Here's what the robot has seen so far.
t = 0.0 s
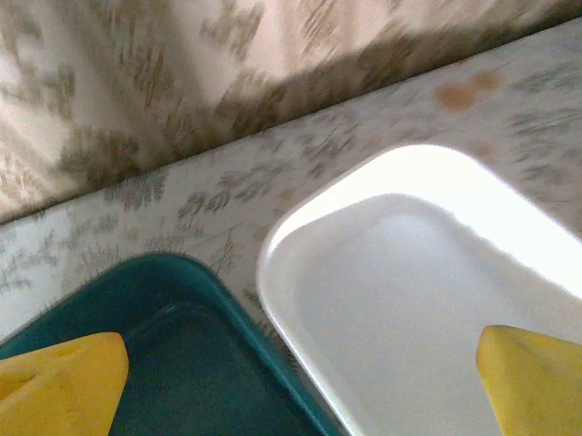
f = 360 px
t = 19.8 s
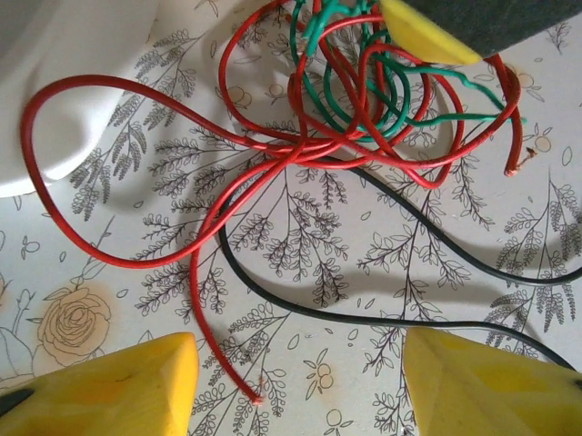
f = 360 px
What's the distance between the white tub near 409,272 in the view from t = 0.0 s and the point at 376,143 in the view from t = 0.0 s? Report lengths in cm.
12.5 cm
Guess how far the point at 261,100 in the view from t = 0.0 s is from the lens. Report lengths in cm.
32.8 cm
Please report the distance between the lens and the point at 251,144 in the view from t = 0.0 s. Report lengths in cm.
33.1 cm
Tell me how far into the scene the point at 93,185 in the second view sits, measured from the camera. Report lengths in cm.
15.3 cm
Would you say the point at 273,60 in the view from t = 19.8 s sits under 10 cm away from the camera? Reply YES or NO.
NO
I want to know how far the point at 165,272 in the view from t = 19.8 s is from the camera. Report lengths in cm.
14.3 cm
